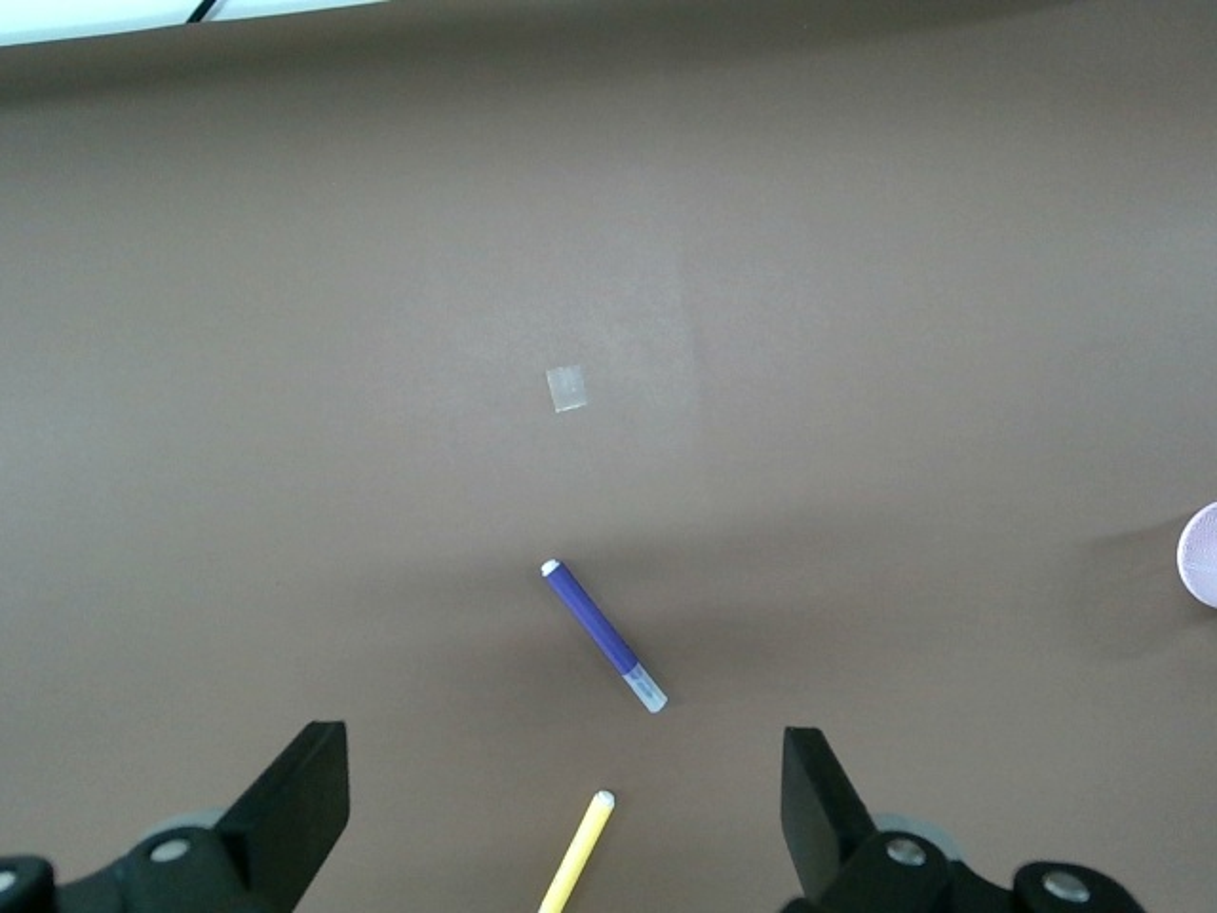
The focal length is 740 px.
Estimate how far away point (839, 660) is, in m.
0.53
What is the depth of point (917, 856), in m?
0.10
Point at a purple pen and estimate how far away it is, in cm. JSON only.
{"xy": [556, 571], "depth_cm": 52.4}
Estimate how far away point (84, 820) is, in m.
0.55
